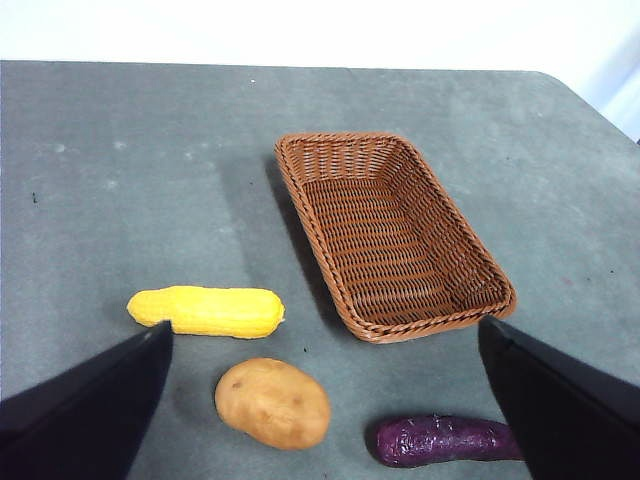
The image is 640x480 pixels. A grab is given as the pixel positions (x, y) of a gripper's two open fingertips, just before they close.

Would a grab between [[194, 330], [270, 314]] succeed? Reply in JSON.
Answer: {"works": false, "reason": "too_narrow"}

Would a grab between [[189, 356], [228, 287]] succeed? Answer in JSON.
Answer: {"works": true}

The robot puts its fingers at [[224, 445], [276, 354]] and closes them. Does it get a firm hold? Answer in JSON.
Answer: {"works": true}

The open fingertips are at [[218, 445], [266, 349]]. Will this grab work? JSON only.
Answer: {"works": true}

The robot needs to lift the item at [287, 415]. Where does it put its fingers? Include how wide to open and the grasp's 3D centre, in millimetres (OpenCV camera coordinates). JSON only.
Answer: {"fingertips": [[247, 461], [292, 360]], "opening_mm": 90, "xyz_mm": [-45, 134, 369]}

